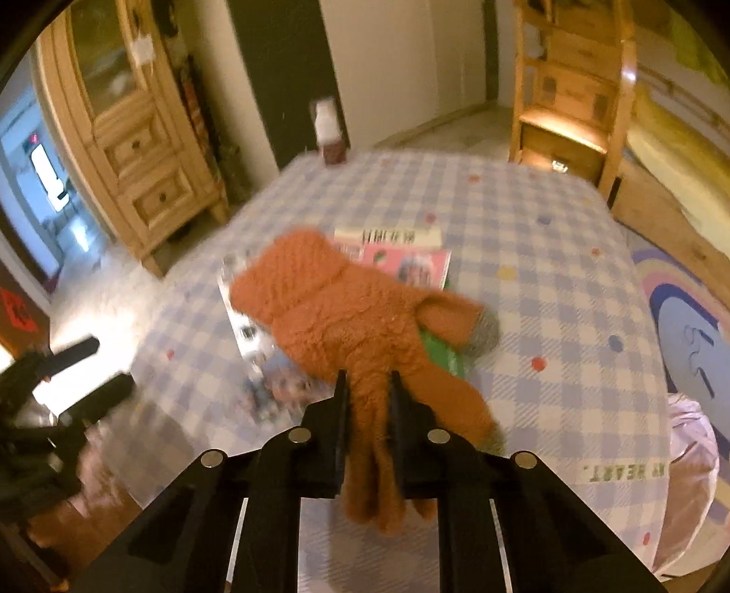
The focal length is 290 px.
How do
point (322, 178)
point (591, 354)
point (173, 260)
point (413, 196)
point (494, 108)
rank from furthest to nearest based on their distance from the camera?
point (494, 108) → point (173, 260) → point (322, 178) → point (413, 196) → point (591, 354)

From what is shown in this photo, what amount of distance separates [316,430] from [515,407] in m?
0.114

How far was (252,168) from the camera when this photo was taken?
1.134 meters

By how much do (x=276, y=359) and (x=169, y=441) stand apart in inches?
4.36

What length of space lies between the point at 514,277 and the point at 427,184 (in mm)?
151

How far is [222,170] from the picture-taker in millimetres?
1145

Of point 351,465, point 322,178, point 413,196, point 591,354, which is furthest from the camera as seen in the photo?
point 322,178

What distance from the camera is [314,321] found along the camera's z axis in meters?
0.139

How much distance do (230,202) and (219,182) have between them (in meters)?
0.143

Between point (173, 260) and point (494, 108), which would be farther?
point (494, 108)

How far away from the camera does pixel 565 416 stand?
123 mm

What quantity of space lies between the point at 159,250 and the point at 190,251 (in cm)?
16.6

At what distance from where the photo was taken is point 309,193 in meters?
0.315

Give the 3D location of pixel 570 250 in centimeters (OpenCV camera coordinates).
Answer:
(17.9, -4.3, 20.2)

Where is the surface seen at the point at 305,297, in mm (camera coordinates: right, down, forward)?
(-31, 1, 150)

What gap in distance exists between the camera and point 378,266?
18.6 centimetres

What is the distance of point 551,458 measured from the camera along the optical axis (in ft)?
0.362

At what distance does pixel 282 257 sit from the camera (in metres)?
0.168

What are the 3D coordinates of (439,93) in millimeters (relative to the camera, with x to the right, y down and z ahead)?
(449, -1264, 1403)

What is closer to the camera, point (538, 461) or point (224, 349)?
point (538, 461)

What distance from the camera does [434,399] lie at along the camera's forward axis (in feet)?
0.363

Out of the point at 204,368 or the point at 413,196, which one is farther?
the point at 413,196

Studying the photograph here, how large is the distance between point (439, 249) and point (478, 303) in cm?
4.8
